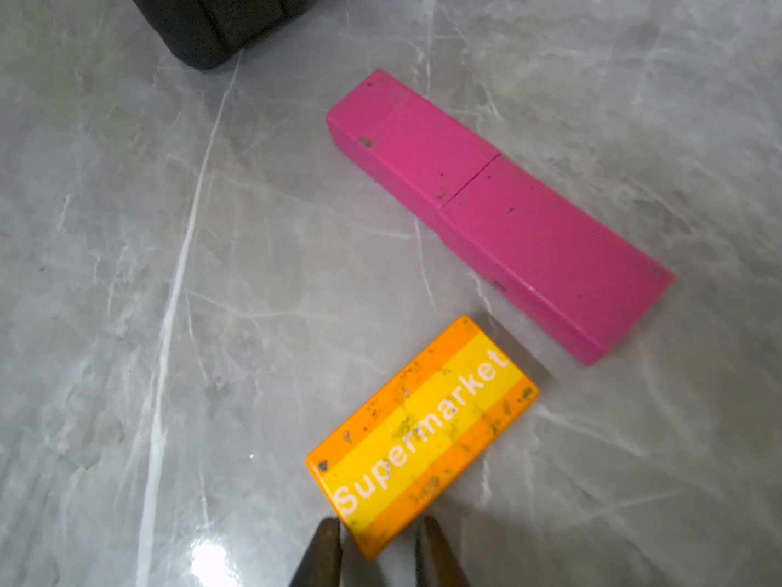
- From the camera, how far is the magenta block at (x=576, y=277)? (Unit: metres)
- About 0.101 m.
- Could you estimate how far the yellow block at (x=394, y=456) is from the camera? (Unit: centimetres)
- About 9.3 cm.
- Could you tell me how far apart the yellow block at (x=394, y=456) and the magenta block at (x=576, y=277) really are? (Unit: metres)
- About 0.066 m.
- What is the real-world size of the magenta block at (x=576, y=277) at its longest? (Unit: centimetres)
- About 11.8 cm.
